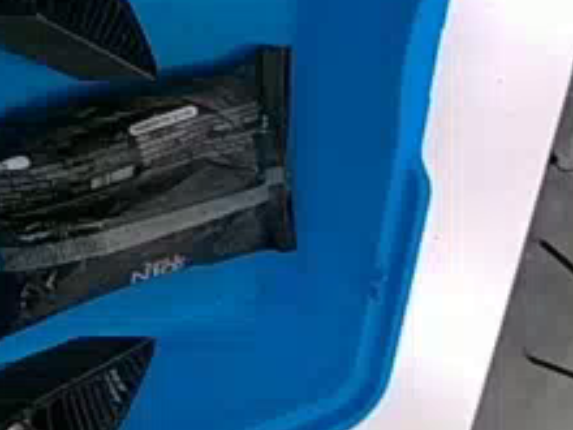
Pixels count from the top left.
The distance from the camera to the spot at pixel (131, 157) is 19.9 centimeters.
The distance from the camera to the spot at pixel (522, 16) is 30.5 centimeters.
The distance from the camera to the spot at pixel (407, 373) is 39.4 centimeters.
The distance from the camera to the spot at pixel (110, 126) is 19.5 centimeters.
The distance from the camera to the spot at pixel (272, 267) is 28.6 centimeters.
